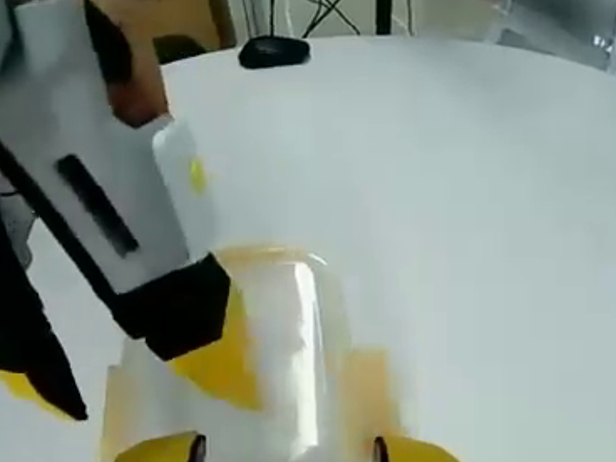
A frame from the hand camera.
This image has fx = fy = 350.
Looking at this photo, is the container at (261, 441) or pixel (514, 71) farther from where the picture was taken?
pixel (514, 71)
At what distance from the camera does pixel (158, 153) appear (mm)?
64 mm or so.
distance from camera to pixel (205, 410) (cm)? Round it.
20 cm from the camera.
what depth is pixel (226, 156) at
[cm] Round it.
The depth is 34 cm.
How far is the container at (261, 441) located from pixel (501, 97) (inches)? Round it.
18 in or so.
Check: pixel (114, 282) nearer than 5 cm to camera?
No.
